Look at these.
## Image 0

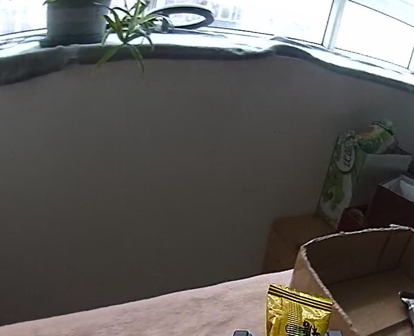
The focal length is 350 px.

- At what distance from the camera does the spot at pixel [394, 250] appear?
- 35.1 cm
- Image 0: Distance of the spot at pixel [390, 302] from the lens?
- 31.0 cm
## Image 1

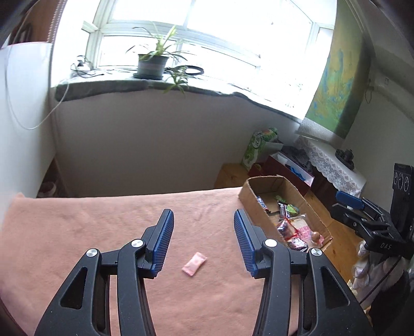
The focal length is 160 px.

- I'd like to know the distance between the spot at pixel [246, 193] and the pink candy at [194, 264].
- 21.6 cm
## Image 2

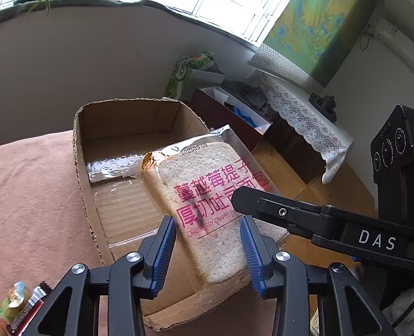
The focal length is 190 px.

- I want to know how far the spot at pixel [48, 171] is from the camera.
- 18.4 cm
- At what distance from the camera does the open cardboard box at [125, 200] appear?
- 21.0 cm
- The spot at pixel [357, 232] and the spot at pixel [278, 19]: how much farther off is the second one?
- 65.4 cm
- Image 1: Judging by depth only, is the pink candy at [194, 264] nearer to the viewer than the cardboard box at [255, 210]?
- yes
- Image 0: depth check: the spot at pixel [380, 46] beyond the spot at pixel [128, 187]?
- yes
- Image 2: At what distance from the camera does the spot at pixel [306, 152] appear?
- 120.8 cm
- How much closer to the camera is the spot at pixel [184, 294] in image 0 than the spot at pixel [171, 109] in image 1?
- 33.5 cm
